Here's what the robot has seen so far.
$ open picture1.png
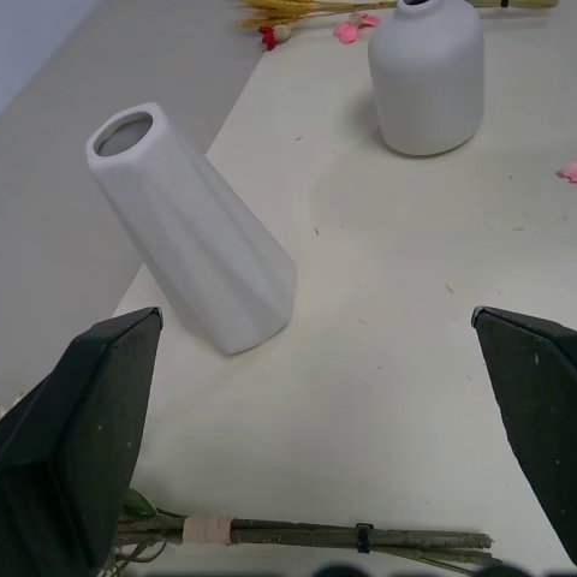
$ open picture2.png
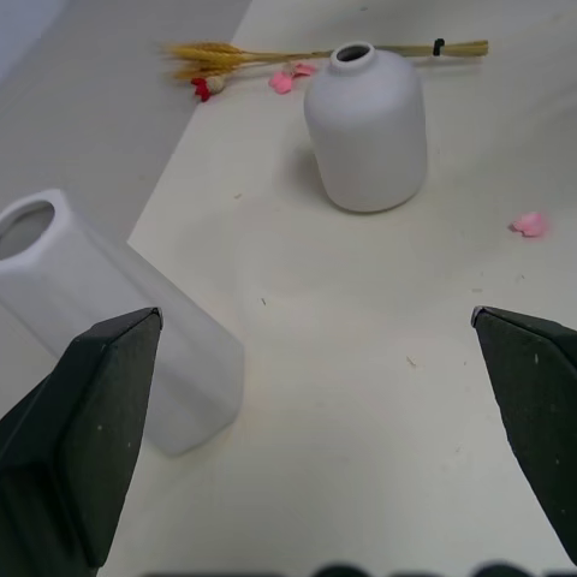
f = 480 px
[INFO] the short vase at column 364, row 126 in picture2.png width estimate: 71 millimeters.
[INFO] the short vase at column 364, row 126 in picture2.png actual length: 102 millimeters.
